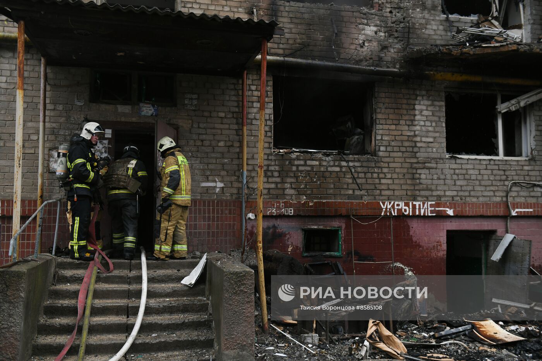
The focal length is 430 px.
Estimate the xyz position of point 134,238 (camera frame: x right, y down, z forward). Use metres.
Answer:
(-2.05, 0.88, 6.44)

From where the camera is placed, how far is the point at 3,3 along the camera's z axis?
5.03 m

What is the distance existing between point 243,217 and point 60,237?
2954mm

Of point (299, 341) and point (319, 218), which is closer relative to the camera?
point (299, 341)

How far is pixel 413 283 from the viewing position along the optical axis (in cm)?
791

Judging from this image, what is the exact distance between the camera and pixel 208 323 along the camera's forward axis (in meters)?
5.29

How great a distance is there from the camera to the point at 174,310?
541 centimetres

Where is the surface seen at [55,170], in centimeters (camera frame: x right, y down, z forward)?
(-344, -16, 684)

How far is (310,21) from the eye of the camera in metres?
8.16

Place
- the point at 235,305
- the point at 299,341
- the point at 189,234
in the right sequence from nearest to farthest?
the point at 235,305 < the point at 299,341 < the point at 189,234

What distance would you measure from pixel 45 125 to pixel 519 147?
917 cm

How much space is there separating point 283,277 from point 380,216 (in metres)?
2.27

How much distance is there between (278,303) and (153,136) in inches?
167

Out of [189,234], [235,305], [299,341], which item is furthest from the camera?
[189,234]

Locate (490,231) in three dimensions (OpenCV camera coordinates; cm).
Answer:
(447, 103, 870)

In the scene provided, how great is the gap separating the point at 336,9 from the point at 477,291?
6.37m

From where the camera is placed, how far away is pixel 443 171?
850cm

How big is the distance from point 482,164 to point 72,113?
25.5 ft

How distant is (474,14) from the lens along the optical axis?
9180 mm

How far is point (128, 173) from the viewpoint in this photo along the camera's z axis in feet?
21.3

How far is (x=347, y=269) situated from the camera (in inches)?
312

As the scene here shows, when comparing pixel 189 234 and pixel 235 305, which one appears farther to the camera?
pixel 189 234
